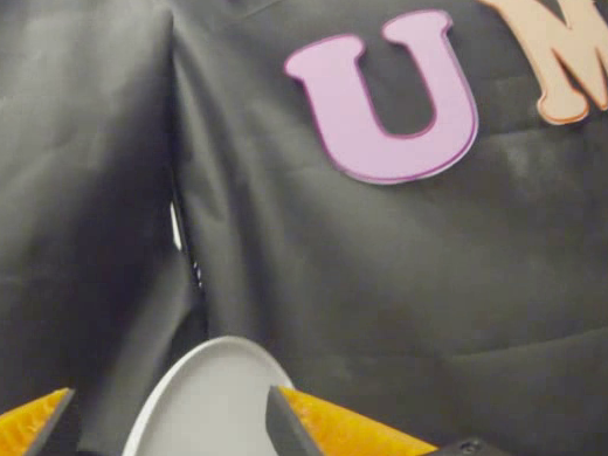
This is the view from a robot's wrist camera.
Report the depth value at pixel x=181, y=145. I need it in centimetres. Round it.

65 cm.

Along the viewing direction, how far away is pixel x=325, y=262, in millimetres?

I'd estimate 574 mm.

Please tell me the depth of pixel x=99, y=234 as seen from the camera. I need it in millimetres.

About 404 mm.

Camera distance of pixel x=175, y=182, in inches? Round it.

Estimated at 24 in.

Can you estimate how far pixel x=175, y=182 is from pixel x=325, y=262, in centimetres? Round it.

I get 30 cm.

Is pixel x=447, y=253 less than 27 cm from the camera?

no

